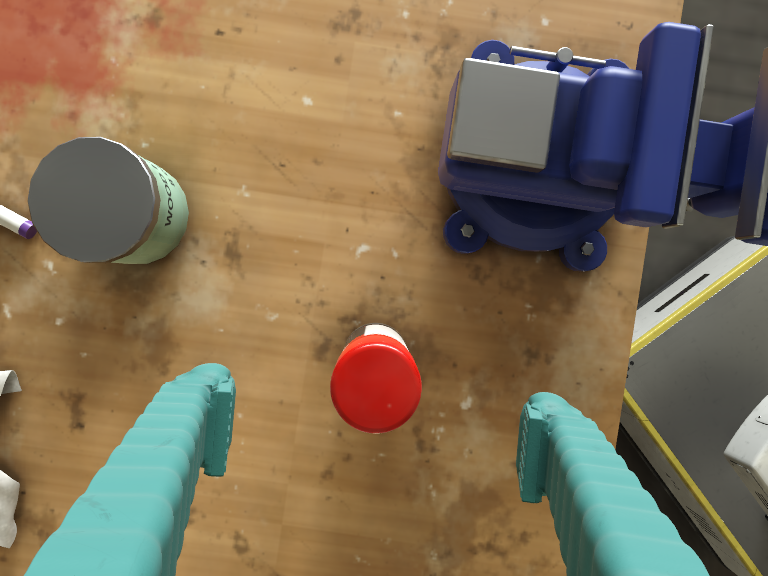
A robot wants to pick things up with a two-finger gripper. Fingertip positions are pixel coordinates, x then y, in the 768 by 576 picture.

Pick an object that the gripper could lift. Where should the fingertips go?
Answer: [[319, 382], [432, 380]]

